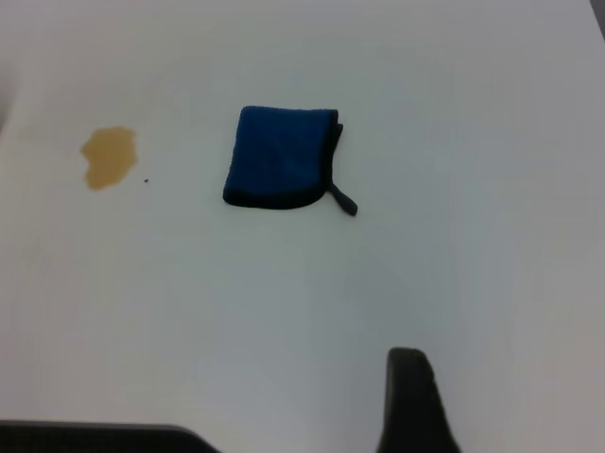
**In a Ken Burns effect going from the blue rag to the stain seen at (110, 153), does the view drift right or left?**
Left

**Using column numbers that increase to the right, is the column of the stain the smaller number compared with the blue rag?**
Yes

